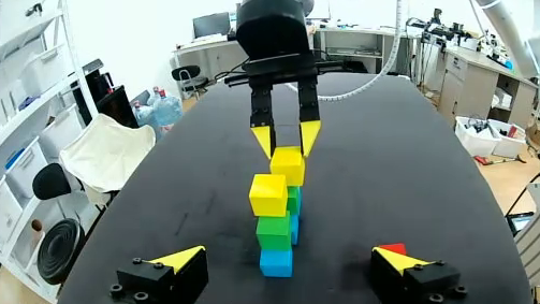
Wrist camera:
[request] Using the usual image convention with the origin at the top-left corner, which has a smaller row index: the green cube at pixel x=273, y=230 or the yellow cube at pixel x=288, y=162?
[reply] The yellow cube
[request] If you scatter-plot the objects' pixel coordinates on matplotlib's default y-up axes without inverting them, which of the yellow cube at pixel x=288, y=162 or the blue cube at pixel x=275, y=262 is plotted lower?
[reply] The yellow cube
